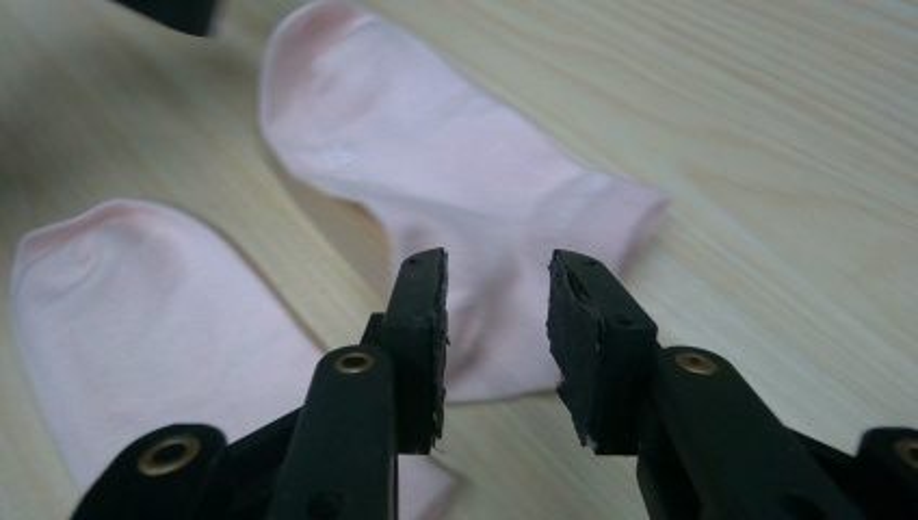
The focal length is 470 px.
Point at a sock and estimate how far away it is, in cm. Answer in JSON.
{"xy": [161, 341], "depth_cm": 15.3}
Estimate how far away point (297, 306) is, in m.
0.156
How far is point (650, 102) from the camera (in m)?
0.180
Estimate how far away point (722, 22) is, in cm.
19.3
